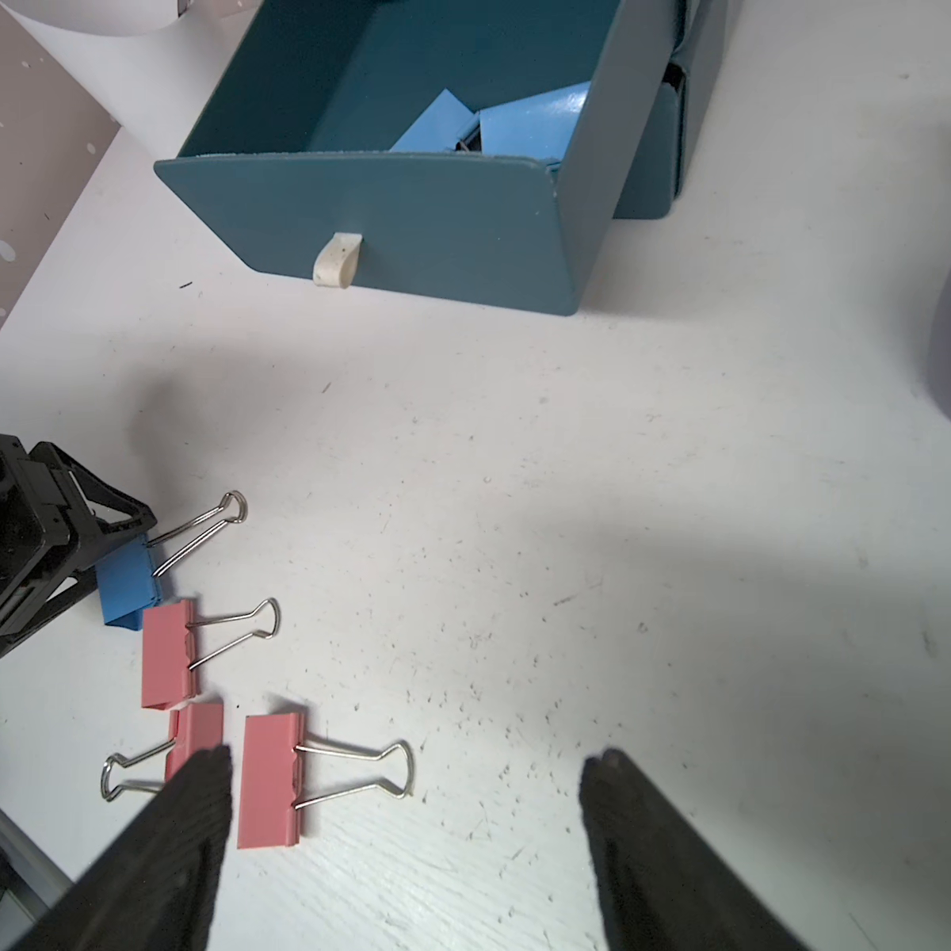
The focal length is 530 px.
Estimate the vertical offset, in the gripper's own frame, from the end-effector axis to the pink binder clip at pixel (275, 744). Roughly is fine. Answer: down: 13 centimeters
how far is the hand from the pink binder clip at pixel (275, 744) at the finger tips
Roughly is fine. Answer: 18 centimeters
